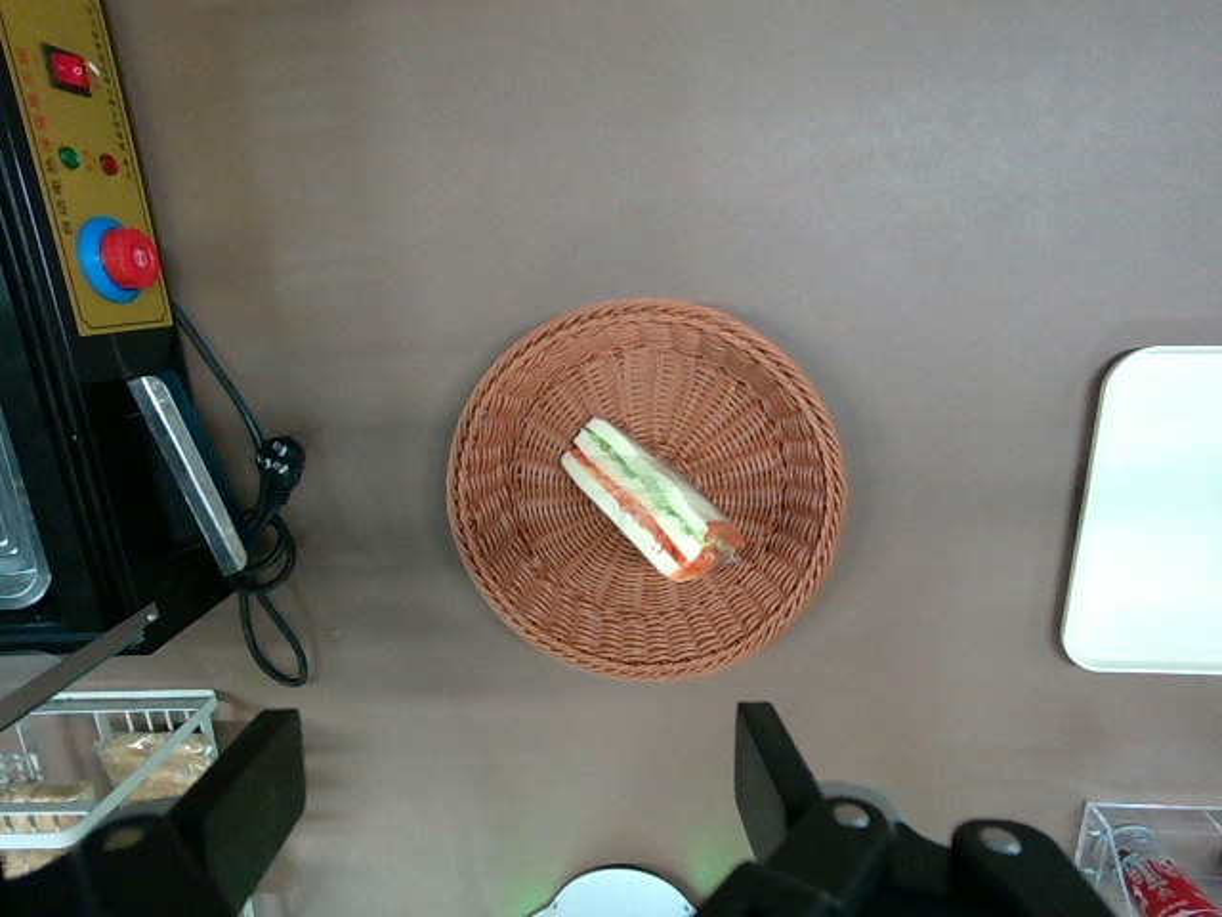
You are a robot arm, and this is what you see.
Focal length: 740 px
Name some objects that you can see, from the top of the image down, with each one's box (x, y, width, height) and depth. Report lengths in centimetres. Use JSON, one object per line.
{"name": "brown wicker basket", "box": [447, 300, 399, 380], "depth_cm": 56.5}
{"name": "white tray", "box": [1062, 348, 160, 326], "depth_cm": 59.2}
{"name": "wrapped sandwich", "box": [561, 418, 182, 163], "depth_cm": 48.8}
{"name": "white wire basket", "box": [0, 690, 218, 160], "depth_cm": 71.5}
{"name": "packaged bread", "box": [97, 732, 119, 70], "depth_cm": 67.6}

